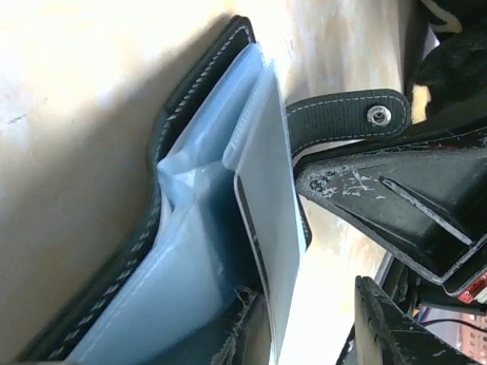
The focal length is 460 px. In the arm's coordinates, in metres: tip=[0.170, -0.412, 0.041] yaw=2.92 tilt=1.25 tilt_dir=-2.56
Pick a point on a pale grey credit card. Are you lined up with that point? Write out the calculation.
Pale grey credit card: pixel (271, 210)
Going straight down, the gripper lands at: (233, 276)
Gap right in the image ~ -0.014 m (as if seen from straight overhead; perspective puts the point's pixel right of the landing spot)
Gap up in the image ~ 0.026 m
Image right, in the arm's axes = (cos(yaw), sin(yaw)) = (cos(2.92), sin(2.92)) = (-0.976, 0.220)
Image up, in the arm's axes = (-sin(yaw), cos(yaw)) = (-0.220, -0.976)
Move = gap right * image right + gap up * image up = -0.014 * (-0.976, 0.220) + 0.026 * (-0.220, -0.976) = (0.008, -0.028) m
Goal = tip + move = (0.170, -0.412) + (0.008, -0.028) = (0.178, -0.440) m
Distance to move = sqrt(0.008**2 + (-0.028)**2) = 0.029 m
Lined up (within 0.02 m)? 0.029 >= 0.02, so no
